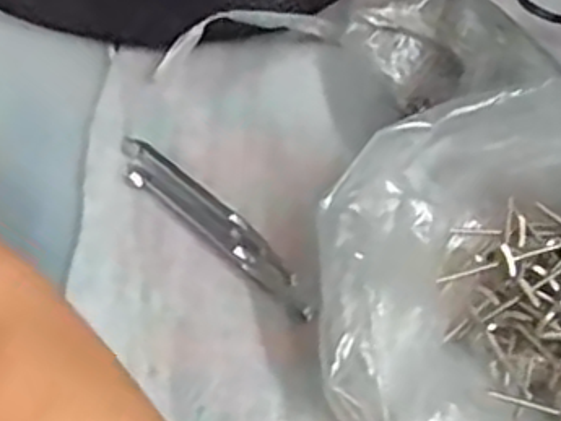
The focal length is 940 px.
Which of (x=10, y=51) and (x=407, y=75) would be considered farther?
(x=10, y=51)

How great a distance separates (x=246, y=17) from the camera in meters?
0.483

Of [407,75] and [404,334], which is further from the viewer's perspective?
[407,75]

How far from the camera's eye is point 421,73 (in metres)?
0.474

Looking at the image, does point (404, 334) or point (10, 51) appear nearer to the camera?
point (404, 334)

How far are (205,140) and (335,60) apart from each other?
0.083 meters

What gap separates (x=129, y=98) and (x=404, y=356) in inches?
9.00

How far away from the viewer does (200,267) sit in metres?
0.393

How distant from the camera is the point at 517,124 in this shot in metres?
0.367

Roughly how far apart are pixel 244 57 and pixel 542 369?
0.245 metres

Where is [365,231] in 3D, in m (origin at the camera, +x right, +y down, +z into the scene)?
(0.030, 0.008, 0.333)

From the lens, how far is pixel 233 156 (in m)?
0.434

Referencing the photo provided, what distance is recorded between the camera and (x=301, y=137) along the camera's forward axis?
44.4 centimetres

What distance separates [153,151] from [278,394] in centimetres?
14.8

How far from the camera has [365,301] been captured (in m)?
0.313

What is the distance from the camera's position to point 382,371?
12.12 inches

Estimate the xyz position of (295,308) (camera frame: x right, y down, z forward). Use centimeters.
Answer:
(0.6, 3.8, 36.3)

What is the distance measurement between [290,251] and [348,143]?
81mm

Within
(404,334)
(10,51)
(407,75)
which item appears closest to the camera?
(404,334)

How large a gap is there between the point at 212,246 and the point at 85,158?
91mm

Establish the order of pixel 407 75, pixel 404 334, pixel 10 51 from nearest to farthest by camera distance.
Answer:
pixel 404 334, pixel 407 75, pixel 10 51

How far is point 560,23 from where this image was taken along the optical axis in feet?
1.570

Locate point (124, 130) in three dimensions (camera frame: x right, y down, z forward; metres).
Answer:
(-0.072, -0.037, 0.456)
